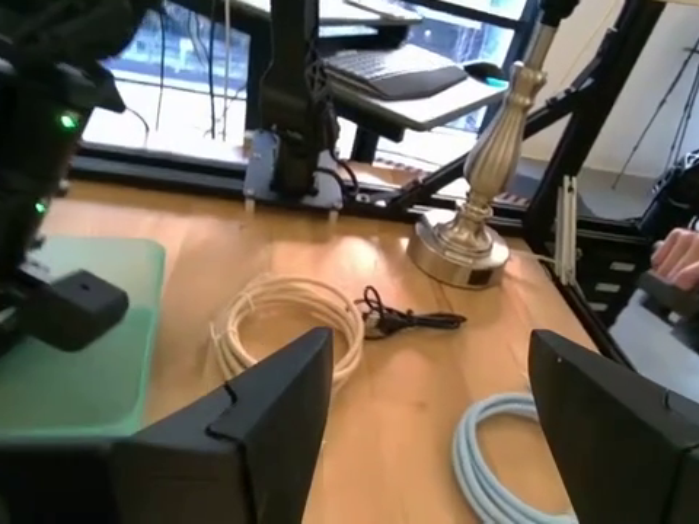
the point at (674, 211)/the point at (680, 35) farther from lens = the point at (680, 35)
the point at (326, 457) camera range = 35.8 centimetres
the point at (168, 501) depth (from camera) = 4.4 centimetres
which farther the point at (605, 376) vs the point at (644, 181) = the point at (644, 181)
